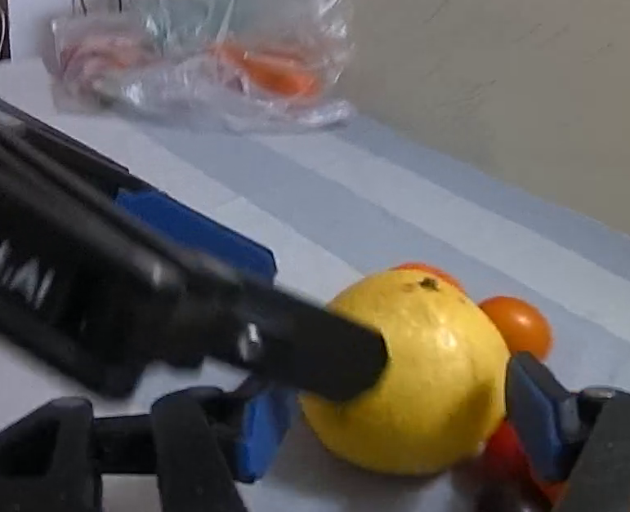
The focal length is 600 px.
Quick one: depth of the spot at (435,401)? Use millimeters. Estimated at 154 mm.
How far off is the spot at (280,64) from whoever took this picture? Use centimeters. Maybe 44.7 cm.
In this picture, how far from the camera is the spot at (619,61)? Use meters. It's roughly 0.327 m from the lens.
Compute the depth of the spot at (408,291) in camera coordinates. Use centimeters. About 16.7 cm.
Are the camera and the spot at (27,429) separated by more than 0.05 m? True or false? True.
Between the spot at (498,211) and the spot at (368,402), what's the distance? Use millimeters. It comes to 234 mm.
